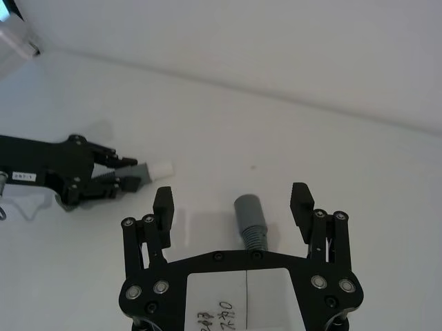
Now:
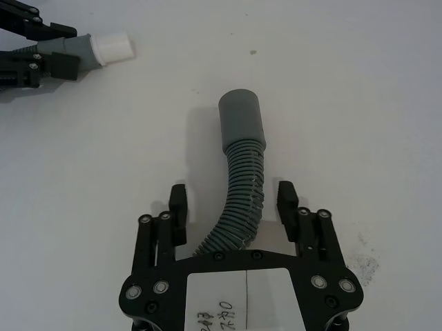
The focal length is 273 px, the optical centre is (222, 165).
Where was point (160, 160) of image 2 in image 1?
[195, 242]
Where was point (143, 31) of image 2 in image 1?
[177, 159]
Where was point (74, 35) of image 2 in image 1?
[136, 163]
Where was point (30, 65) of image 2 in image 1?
[114, 185]
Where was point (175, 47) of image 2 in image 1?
[199, 169]
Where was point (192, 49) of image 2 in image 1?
[210, 171]
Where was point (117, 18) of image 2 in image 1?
[160, 151]
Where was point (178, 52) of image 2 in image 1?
[201, 172]
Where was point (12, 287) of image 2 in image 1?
out of view
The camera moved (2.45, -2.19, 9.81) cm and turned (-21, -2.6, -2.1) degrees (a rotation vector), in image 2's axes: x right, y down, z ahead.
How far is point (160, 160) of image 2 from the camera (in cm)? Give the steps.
Match in image 1: (195, 242)
Lens distortion: small
Corrected for the turn = (195, 242) rotated by (21, 2.6, 2.1) degrees = (207, 139)
Parallax in x = 207 − 160 = 47 px
Pixels from centre = 207 − 222 = -15 px
Depth = (focal length × move right − pixels from centre × move ahead) ÷ parallax = (273 × 2.45 − (-15) × 9.81) ÷ 47 = (668.85 − (-147.15)) ÷ 47 = 816 ÷ 47 = 17.4 cm
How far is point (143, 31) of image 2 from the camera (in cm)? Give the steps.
Match in image 1: (177, 159)
Lens distortion: small
Corrected for the turn = (177, 159) rotated by (21, 2.6, 2.1) degrees = (189, 52)
Parallax in x = 189 − 143 = 46 px
Pixels from centre = 189 − 222 = -33 px
Depth = (focal length × move right − pixels from centre × move ahead) ÷ parallax = (273 × 2.45 − (-33) × 9.81) ÷ 46 = (668.85 − (-323.73)) ÷ 46 = 992.58 ÷ 46 = 21.6 cm
